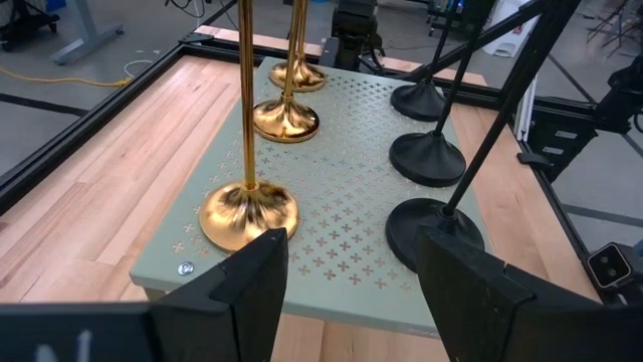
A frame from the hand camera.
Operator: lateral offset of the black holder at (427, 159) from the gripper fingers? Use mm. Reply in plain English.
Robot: 79 millimeters right, more or less.
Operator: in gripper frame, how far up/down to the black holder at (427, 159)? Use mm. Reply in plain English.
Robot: Go 21 millimeters down.
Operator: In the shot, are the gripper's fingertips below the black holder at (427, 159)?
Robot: Yes.
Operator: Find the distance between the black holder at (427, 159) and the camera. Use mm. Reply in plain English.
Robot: Somewhere near 284 millimeters.
